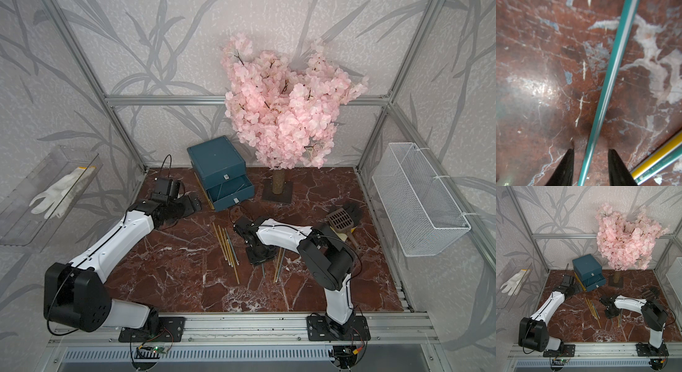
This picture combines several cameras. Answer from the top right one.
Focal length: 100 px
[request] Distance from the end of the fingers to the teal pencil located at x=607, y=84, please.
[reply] roughly 6.2 centimetres
